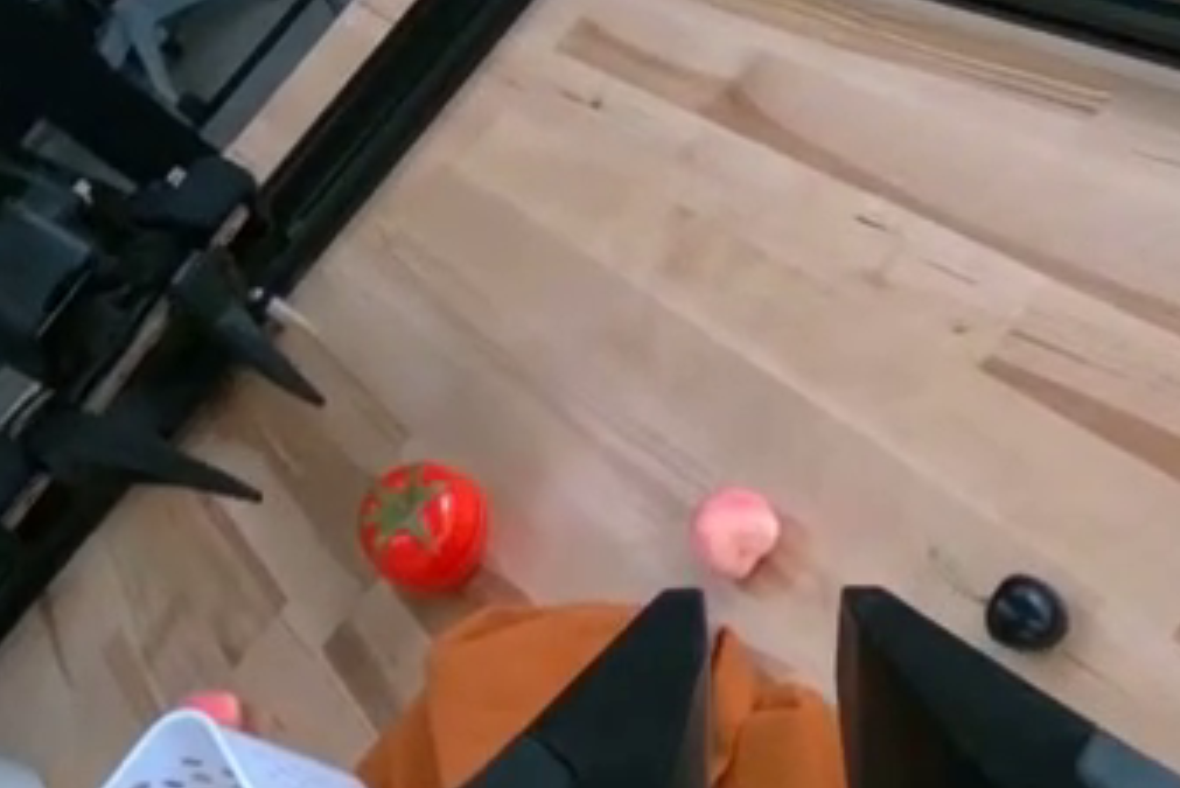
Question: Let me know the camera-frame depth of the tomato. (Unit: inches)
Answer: roughly 19 inches

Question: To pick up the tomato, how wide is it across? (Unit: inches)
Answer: roughly 2 inches

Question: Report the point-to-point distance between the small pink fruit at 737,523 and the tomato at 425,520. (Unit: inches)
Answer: roughly 5 inches

